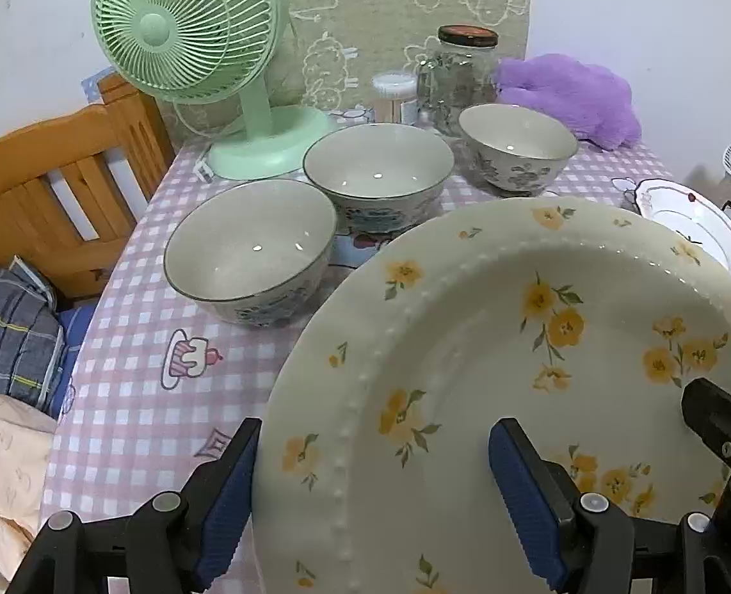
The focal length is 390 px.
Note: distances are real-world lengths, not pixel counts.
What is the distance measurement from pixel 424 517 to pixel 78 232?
87.5cm

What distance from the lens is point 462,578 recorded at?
9.4 centimetres

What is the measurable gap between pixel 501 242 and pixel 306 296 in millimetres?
164

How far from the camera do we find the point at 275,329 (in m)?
0.294

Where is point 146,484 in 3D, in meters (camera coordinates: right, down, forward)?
(-0.153, 0.126, 0.219)

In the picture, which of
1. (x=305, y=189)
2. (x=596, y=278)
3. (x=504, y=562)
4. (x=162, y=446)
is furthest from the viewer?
(x=305, y=189)

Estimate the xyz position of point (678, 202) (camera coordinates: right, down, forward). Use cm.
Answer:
(37.3, -12.1, 35.4)

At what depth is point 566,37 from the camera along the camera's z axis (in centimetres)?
42.9

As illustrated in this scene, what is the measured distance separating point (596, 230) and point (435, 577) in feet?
0.429

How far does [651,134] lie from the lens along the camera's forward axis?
0.531 meters

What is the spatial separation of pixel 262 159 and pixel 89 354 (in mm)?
282

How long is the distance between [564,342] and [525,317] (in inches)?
0.72

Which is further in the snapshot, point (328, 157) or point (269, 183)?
point (328, 157)

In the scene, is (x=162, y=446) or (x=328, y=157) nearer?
(x=162, y=446)

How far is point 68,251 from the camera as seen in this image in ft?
2.247

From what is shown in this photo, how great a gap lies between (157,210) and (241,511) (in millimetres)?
421

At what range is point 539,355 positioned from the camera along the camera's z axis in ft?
0.420

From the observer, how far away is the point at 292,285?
235 mm

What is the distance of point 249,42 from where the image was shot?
28.2cm

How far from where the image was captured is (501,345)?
12.9 cm

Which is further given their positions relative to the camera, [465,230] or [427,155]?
[427,155]

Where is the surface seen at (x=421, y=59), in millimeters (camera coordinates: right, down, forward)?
(76, -338, 480)

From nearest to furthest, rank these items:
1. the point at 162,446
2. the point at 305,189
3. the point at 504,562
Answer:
1. the point at 504,562
2. the point at 162,446
3. the point at 305,189
